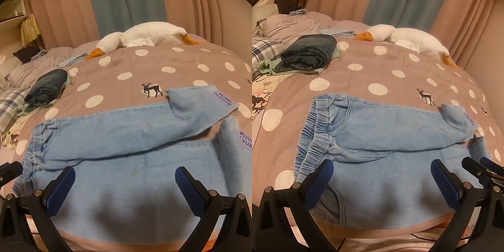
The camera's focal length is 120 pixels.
* **true distance the pinkish-brown duvet near 364,58 to the white goose plush near 403,36:** 0.425 meters
* **estimated depth of the pinkish-brown duvet near 364,58:** 0.506 meters
* **the white goose plush near 403,36 depth from viewpoint:** 0.664 meters
* **spatial distance the point at 405,214 to the point at 454,91:** 0.705 meters
